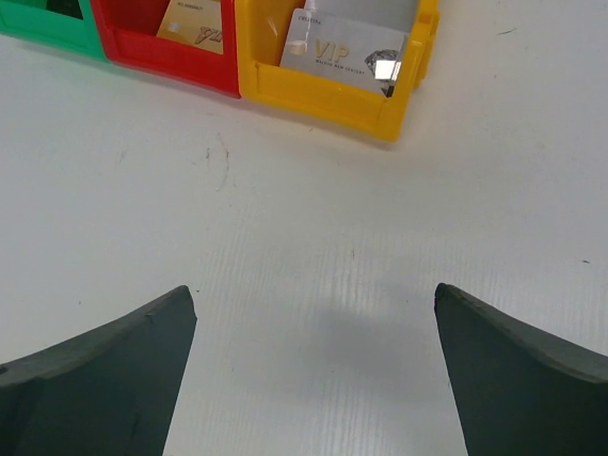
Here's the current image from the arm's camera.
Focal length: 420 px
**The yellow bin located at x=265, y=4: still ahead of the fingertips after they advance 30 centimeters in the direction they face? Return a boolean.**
false

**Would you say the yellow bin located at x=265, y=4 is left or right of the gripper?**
left

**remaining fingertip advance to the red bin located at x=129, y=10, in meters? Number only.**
0.264

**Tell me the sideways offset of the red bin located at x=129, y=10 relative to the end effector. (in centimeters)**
14.7 to the left

